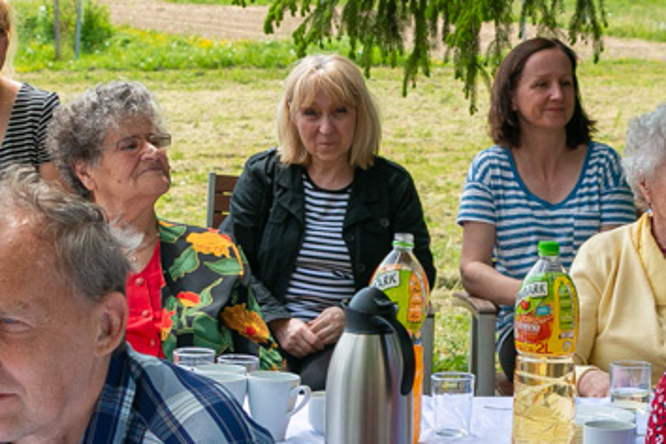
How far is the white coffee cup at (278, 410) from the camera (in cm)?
288.6
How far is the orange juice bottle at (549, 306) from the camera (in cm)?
333.4
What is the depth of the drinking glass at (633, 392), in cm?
300.8
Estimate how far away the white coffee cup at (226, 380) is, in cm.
297.7
